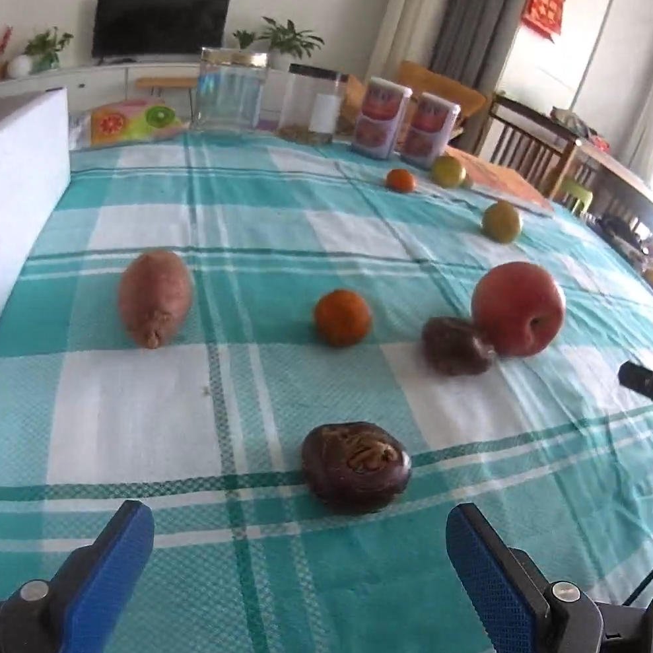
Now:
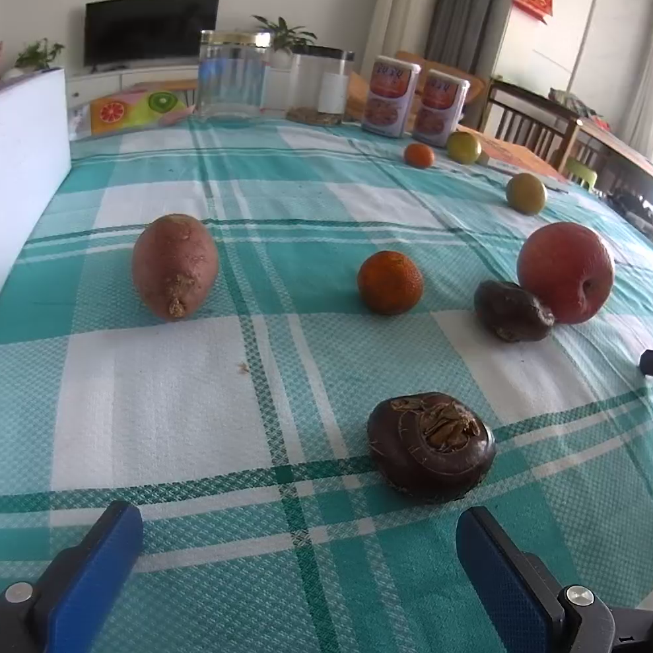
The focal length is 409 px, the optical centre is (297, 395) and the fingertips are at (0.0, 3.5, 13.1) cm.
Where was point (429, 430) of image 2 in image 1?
[349, 454]
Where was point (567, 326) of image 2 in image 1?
[517, 359]
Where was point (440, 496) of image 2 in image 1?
[358, 508]
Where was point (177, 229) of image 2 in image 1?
[157, 268]
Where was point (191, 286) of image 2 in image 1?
[166, 321]
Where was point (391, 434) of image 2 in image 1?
[317, 455]
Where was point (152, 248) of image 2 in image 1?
[135, 285]
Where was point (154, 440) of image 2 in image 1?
[129, 447]
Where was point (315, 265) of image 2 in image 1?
[280, 297]
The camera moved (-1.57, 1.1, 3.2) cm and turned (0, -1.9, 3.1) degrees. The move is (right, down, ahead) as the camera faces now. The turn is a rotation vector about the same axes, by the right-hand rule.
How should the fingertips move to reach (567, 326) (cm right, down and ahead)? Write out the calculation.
Same point in image 1: (517, 359)
Lens distortion: too large to triangulate
Depth ~ 22.8 cm
Right of the camera ~ 18.2 cm
Down from the camera ~ -4.6 cm
From the fingertips = (right, down, depth) - fingertips = (18.2, -4.6, 22.8) - (0.0, 3.5, 13.1) = (18.2, -8.1, 9.7) cm
Between the fingers? no
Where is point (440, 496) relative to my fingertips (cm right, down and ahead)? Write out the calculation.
Same point in image 1: (358, 508)
Lens distortion: too large to triangulate
Depth ~ 12.2 cm
Right of the camera ~ 4.6 cm
Down from the camera ~ 3.2 cm
From the fingertips = (right, down, depth) - fingertips = (4.6, 3.2, 12.2) - (0.0, 3.5, 13.1) = (4.6, -0.3, -0.9) cm
Between the fingers? maybe
